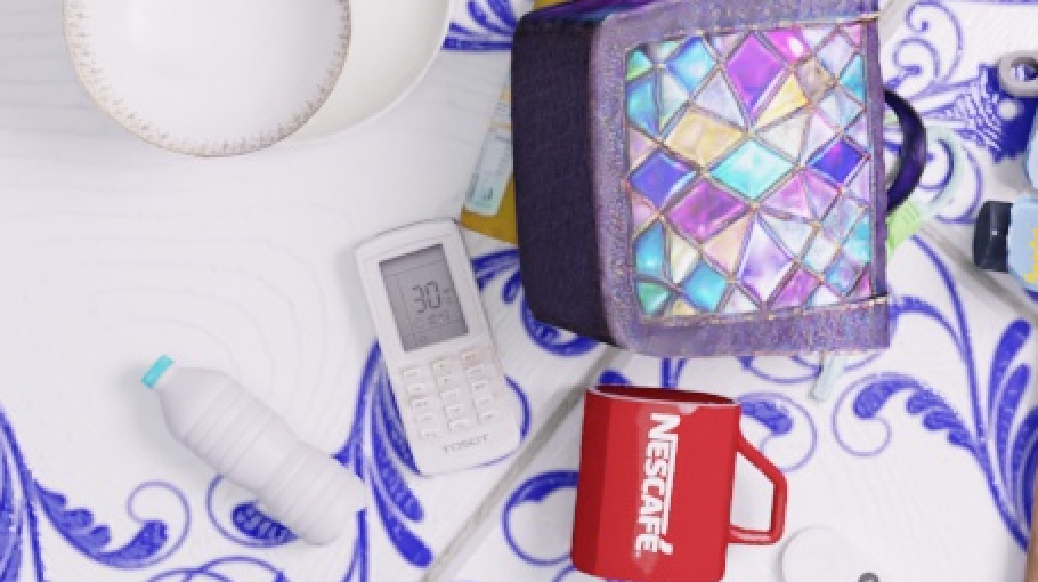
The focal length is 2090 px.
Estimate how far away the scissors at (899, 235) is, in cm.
118.7
